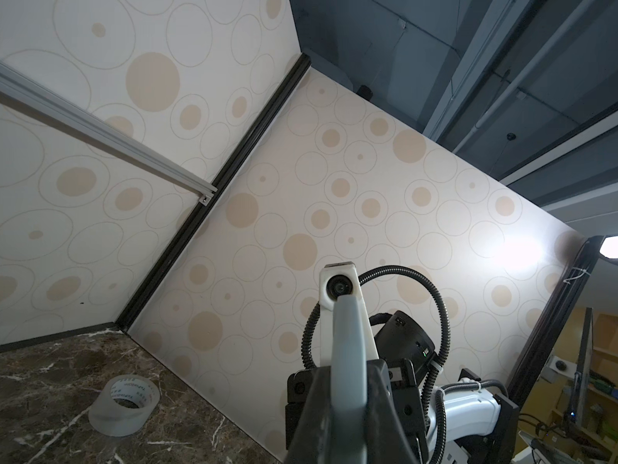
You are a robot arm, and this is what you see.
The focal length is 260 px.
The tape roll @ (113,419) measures 95 millimeters across.
